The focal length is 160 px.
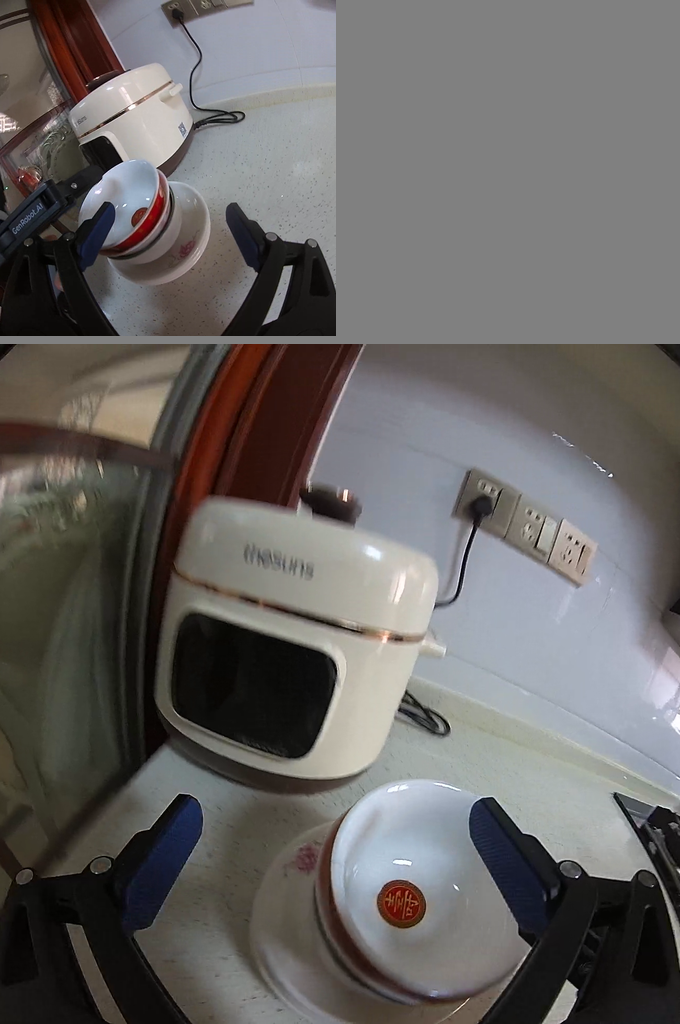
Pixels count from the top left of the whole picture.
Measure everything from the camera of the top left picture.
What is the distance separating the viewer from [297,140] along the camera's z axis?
0.738ft

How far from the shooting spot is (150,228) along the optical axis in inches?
4.92

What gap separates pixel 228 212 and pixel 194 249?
7.3 centimetres

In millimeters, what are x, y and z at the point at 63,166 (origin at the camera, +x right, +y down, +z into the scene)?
(-451, -1, 580)

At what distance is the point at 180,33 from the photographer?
12.88 inches

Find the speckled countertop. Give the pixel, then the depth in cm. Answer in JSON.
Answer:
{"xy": [284, 181], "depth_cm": 18.8}

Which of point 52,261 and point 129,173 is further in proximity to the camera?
point 129,173

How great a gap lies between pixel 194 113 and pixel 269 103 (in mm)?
241

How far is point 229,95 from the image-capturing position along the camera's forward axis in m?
0.407

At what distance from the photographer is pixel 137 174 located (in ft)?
0.594

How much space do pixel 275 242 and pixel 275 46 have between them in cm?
46.6

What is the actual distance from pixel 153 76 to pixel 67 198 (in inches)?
10.43

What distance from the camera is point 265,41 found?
255 mm

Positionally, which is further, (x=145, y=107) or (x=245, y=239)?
(x=145, y=107)

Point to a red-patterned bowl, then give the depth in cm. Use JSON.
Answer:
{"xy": [154, 218], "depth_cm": 12.7}

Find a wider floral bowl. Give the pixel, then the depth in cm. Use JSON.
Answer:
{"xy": [189, 248], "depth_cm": 15.6}

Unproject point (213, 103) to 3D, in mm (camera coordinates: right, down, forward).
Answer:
(139, -196, 439)

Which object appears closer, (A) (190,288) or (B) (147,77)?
(A) (190,288)

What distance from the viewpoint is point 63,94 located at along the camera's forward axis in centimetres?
40.3

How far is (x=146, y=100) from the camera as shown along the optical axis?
0.248 metres
